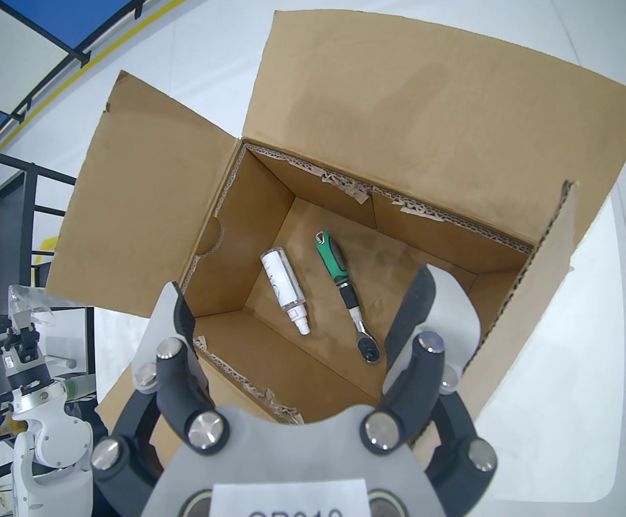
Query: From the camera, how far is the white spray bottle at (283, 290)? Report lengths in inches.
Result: 14.8 in
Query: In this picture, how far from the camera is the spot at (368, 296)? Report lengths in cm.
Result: 35.7 cm
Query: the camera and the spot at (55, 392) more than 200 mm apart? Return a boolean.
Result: true
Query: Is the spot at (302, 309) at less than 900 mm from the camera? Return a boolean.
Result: true
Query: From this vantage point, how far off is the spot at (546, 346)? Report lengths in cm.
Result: 27.4 cm
